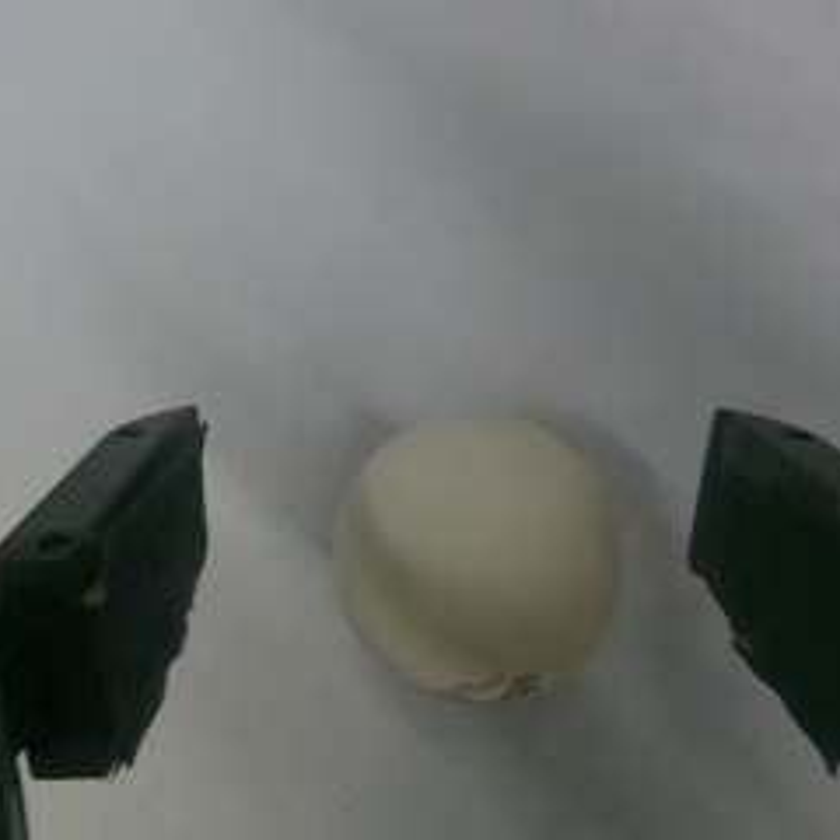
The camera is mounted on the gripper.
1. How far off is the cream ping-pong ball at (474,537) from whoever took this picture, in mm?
I'd estimate 116 millimetres.
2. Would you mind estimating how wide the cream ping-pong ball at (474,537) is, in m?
My estimate is 0.045 metres.
